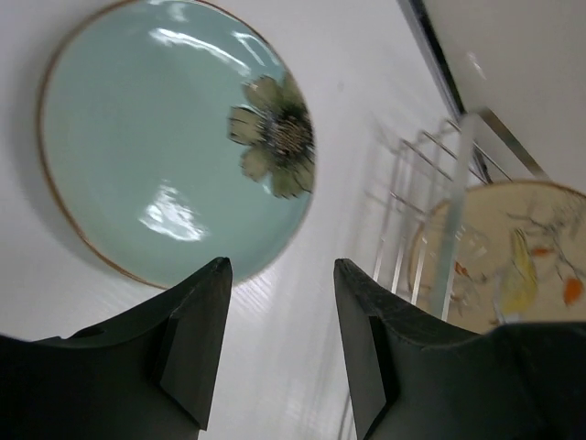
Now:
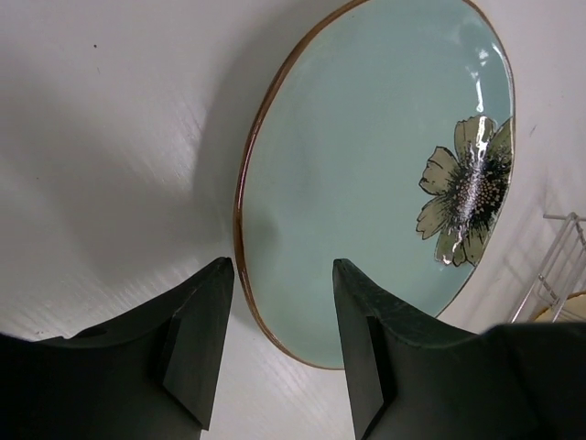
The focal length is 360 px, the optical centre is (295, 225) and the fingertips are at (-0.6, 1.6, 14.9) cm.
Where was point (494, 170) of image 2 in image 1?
[297, 116]
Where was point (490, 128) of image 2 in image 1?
[273, 85]
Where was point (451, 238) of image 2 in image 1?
[284, 176]
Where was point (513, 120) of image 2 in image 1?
[290, 74]
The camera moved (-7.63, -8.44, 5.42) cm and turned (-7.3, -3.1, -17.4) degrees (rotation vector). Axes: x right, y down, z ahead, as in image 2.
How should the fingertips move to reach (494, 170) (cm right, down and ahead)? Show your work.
Same point in image 1: (297, 116)
Lens distortion: small
Corrected for the turn = (297, 116) rotated by (7.3, 3.1, 17.4) degrees = (358, 73)
Parallax in x = 358 - 494 = -136 px
Pixels from centre = 358 - 295 = 63 px
Depth = (focal length × move right - pixels from centre × move ahead) / parallax = (360 × (-7.63) - 63 × 5.42) / (-136) = (-2746.8 - 341.46) / (-136) = -3088.26 / (-136) = 22.7 cm
Right of the camera ≈ 12.7 cm
Down from the camera ≈ -3.5 cm
Offset = (right, down, depth) - fingertips = (12.7, -3.5, 22.7) - (-0.6, 1.6, 14.9) = (13.3, -5.1, 7.8) cm
If I closed now, would that point be between the fingertips? no
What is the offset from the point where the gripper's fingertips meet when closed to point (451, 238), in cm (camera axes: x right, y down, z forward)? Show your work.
Same point in image 1: (284, 176)
Lens distortion: small
Corrected for the turn = (284, 176) rotated by (7.3, 3.1, 17.4) degrees = (326, 131)
Parallax in x = 326 - 451 = -125 px
Pixels from centre = 326 - 295 = 31 px
Depth = (focal length × move right - pixels from centre × move ahead) / parallax = (360 × (-7.63) - 31 × 5.42) / (-125) = (-2746.8 - 168.02) / (-125) = -2914.82 / (-125) = 23.3 cm
Right of the camera = (x - centre x) × depth / focal length = (451 - 295) × 23.3 / 360 = 10.1 cm
Down from the camera = (y - centre y) × depth / focal length = (238 - 225) × 23.3 / 360 = 0.8 cm
Offset = (right, down, depth) - fingertips = (10.1, 0.8, 23.3) - (-0.6, 1.6, 14.9) = (10.7, -0.8, 8.4) cm
If I closed now, would that point be between the fingertips? no
